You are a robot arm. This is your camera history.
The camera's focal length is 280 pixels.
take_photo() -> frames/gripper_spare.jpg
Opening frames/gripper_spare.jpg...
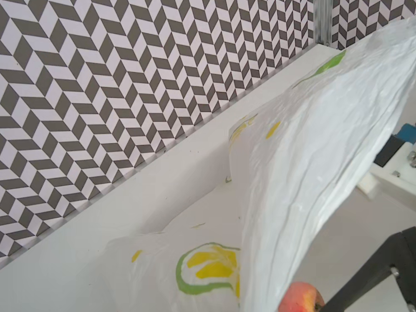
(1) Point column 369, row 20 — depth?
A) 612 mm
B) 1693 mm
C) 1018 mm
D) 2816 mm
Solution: A) 612 mm
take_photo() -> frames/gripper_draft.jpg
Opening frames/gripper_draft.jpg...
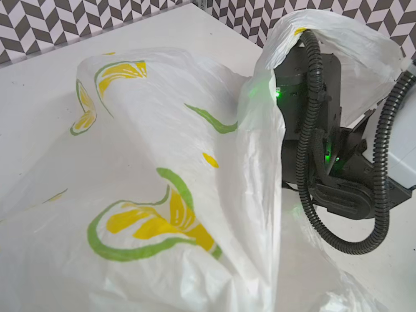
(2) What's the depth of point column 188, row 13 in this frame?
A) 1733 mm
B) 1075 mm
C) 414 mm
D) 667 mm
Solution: D) 667 mm
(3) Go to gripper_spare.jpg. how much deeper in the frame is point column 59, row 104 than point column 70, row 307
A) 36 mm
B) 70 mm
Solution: B) 70 mm
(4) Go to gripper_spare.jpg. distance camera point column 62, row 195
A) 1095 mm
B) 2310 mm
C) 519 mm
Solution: C) 519 mm
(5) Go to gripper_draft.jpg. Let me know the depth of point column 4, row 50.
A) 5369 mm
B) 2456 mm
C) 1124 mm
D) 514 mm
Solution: D) 514 mm
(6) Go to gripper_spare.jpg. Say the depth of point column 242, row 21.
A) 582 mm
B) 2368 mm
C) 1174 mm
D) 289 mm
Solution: A) 582 mm
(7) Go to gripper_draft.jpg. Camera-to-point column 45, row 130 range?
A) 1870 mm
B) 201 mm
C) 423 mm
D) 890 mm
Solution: C) 423 mm
